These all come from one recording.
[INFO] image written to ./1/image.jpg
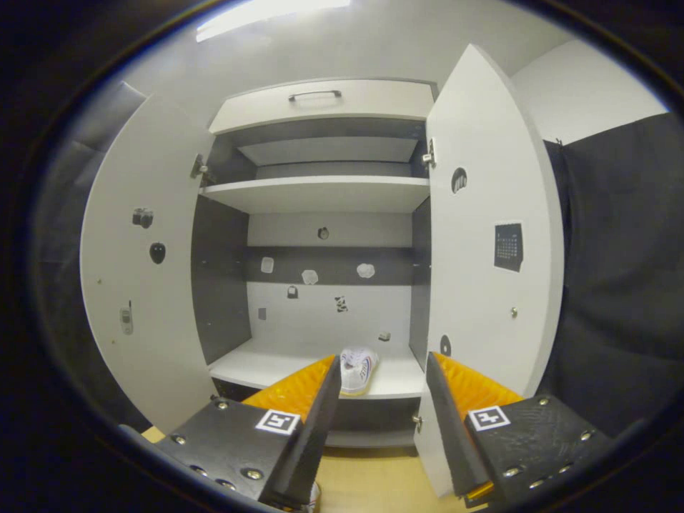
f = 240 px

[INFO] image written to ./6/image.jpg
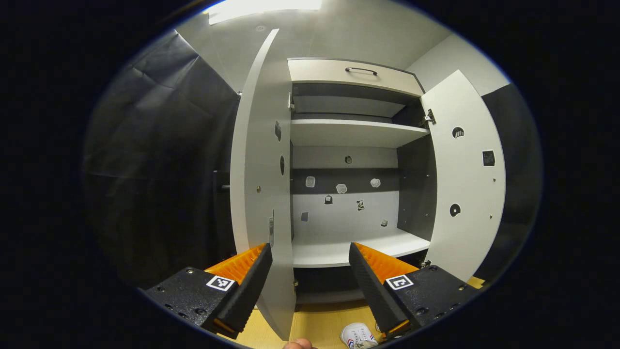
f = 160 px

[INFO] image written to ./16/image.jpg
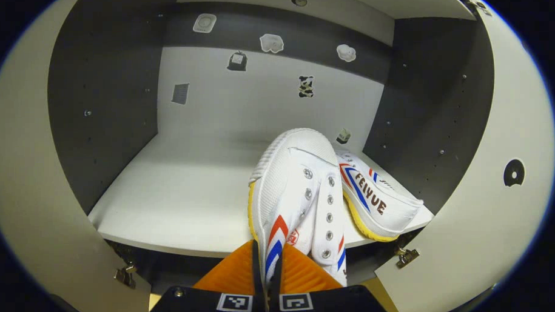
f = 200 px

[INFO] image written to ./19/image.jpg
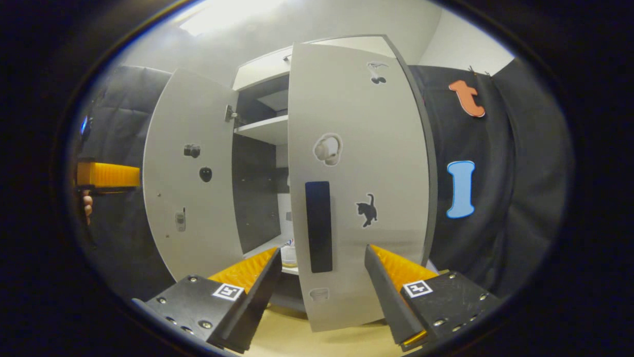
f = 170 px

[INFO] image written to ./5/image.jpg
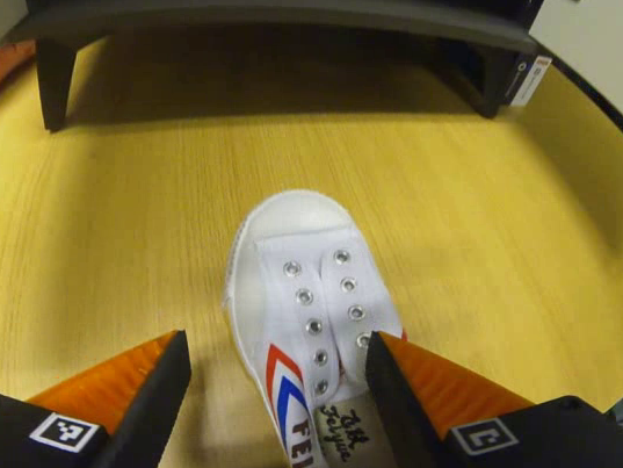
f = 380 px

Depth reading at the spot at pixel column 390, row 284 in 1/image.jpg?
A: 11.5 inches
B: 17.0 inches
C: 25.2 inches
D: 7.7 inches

C: 25.2 inches

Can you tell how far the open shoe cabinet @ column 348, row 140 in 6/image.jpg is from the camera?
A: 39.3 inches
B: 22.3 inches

B: 22.3 inches

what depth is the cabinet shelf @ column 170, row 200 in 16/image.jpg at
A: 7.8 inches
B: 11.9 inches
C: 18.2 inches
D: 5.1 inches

A: 7.8 inches

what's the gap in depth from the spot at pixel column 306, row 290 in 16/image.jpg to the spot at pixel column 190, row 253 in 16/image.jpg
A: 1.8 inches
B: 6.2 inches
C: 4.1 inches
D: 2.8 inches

D: 2.8 inches

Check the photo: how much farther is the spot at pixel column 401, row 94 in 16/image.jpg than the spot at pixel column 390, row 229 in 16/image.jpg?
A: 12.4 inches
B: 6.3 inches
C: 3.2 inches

B: 6.3 inches

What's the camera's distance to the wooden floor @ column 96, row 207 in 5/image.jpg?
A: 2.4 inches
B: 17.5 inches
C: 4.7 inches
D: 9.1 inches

D: 9.1 inches

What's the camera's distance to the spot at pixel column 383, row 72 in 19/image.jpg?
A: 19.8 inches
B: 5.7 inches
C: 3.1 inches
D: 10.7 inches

D: 10.7 inches

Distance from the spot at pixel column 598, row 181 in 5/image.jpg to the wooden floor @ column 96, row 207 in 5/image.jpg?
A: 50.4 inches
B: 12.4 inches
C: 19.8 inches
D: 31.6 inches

C: 19.8 inches

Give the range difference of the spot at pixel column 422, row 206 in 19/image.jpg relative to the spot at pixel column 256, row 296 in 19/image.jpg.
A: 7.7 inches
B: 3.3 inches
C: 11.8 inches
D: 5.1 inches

A: 7.7 inches

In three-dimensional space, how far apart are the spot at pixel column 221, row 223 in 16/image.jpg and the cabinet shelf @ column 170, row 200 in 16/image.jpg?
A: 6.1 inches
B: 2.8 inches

B: 2.8 inches

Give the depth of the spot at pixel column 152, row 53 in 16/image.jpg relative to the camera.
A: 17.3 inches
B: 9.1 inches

B: 9.1 inches

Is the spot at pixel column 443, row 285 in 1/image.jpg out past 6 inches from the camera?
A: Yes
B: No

A: Yes

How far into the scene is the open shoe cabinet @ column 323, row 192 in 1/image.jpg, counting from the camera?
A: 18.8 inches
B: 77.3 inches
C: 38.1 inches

A: 18.8 inches

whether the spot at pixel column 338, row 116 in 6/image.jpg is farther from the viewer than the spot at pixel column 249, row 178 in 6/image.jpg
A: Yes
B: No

A: Yes

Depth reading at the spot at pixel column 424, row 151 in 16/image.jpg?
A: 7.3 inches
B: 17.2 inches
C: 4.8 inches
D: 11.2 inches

D: 11.2 inches

